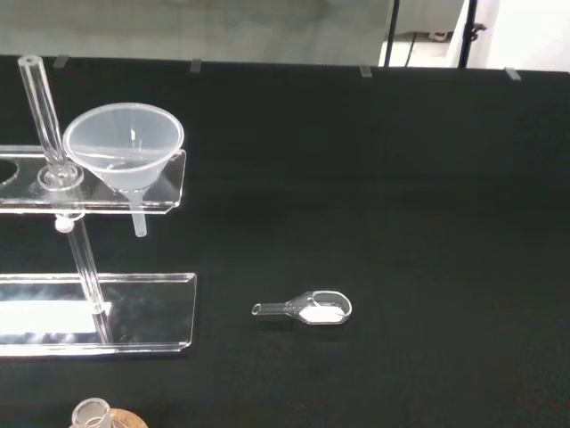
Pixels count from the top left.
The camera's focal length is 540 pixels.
straight-line distance the funnel at [126, 142] to point [84, 254]:
12.2 centimeters.
the scoop z-depth:
58.4 centimeters.
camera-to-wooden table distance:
Not found.
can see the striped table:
Nope.
point [295, 387] z-depth:
52.6 centimeters.
